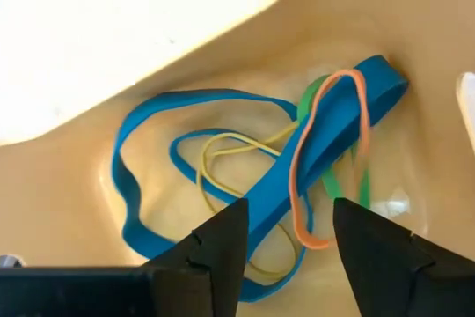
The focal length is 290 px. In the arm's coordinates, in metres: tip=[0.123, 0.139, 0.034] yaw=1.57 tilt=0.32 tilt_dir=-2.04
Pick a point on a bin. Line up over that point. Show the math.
Bin: at (457, 43)
Spot straight below the gripper: (296, 197)
Offset right in the image ≈ 0.045 m
Offset up in the image ≈ 0.055 m
Image right, in the arm's axes = (cos(yaw), sin(yaw)) = (cos(1.57), sin(1.57)) = (0.001, 1.000)
Image up, in the arm's axes = (-sin(yaw), cos(yaw)) = (-1.000, 0.001)
Move = offset right × image right + offset up × image up = 0.045 × (0.001, 1.000) + 0.055 × (-1.000, 0.001) = (-0.055, 0.045) m
Target = tip + move = (0.123, 0.139) + (-0.055, 0.045) = (0.068, 0.184) m
Length of the move = √((-0.055)² + 0.045²) = 0.071 m
Already lined up (within 0.02 m)? 0.071 ≥ 0.02, so no
